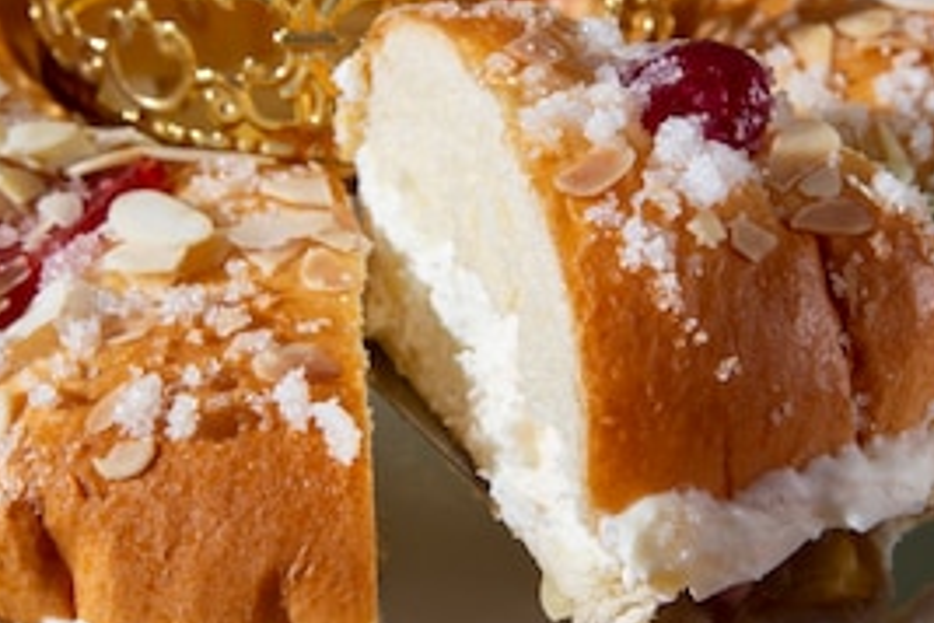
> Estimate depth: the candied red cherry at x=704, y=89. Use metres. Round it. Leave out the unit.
0.62
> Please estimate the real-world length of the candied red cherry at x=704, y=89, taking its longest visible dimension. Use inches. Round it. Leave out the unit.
1
